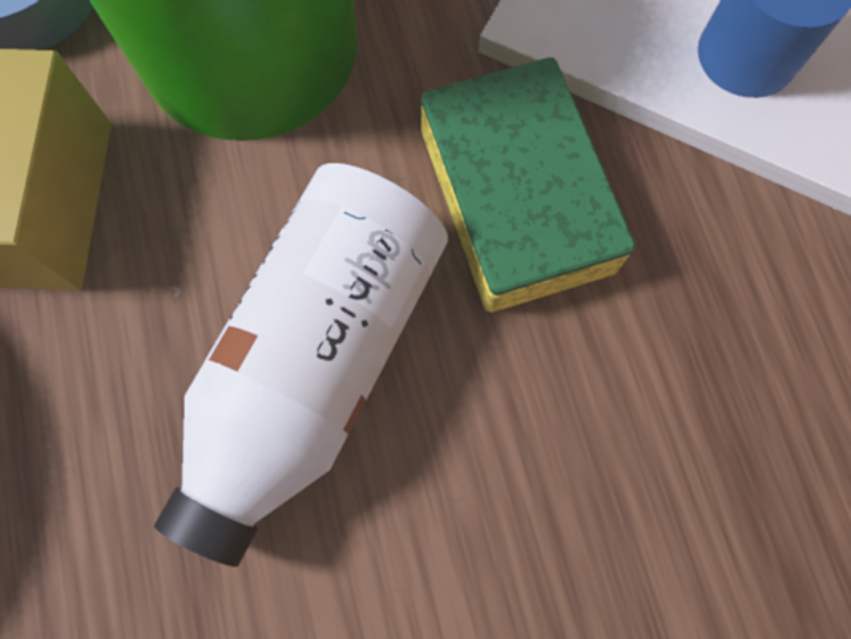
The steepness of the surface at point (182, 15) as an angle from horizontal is 90 degrees.
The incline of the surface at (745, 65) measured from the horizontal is 90 degrees.
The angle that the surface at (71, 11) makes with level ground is 81 degrees.
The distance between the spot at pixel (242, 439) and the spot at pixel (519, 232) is 4.7 inches.
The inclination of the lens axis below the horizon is 74 degrees.
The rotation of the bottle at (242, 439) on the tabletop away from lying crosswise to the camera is 64 degrees.
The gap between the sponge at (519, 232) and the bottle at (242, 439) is 0.3 inches.
